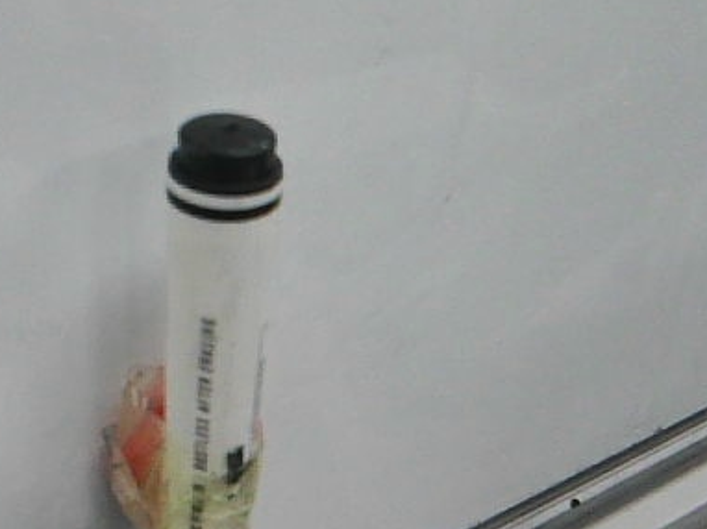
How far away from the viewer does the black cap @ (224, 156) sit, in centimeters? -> about 11.4 centimeters
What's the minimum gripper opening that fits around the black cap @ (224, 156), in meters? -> about 0.013 meters
